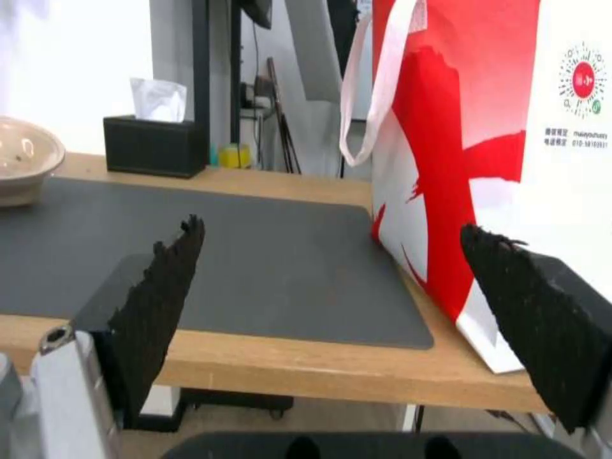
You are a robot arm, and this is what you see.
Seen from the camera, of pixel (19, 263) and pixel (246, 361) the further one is pixel (19, 263).
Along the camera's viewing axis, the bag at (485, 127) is 26.3 centimeters out.
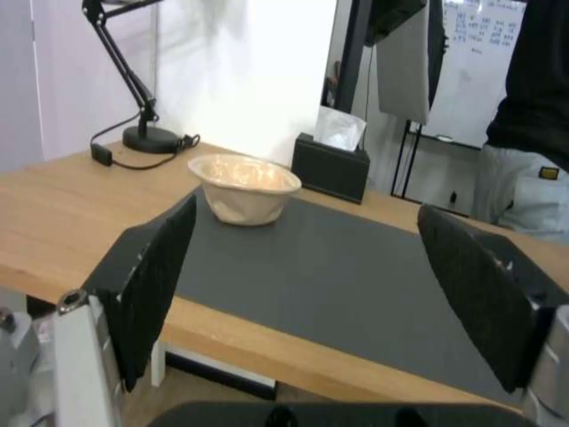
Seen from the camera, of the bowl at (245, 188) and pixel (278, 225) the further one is pixel (278, 225).
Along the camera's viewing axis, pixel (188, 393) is 120.8 centimeters out.
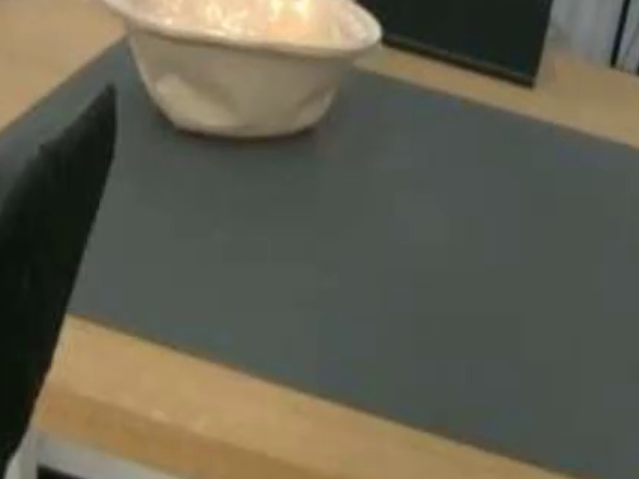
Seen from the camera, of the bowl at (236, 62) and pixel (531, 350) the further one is the bowl at (236, 62).
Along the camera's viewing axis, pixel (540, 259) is 47.9 centimeters out.
